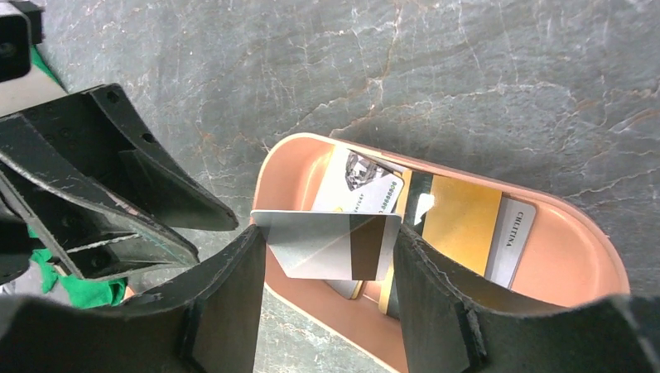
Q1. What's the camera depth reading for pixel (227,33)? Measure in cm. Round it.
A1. 32 cm.

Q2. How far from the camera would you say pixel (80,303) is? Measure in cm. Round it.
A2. 51 cm.

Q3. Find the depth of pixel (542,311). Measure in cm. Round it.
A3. 6 cm.

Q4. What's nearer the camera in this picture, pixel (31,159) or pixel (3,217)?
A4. Pixel (31,159).

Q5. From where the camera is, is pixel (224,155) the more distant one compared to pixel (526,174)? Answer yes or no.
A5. Yes.

